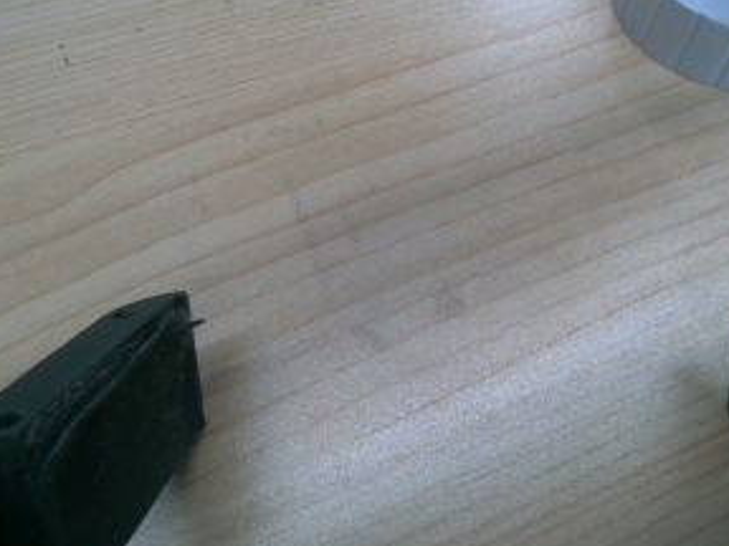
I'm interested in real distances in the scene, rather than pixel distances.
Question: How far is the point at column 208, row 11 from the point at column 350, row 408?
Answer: 11.1 centimetres

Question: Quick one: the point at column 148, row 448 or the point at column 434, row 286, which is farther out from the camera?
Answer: the point at column 434, row 286

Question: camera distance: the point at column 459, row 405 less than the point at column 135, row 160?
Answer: yes

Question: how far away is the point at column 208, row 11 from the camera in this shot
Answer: 14.6 centimetres

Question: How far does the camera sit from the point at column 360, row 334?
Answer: 10.2 centimetres

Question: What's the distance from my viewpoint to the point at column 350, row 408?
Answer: 9.6 centimetres

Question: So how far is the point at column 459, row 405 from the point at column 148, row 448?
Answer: 5.0 centimetres

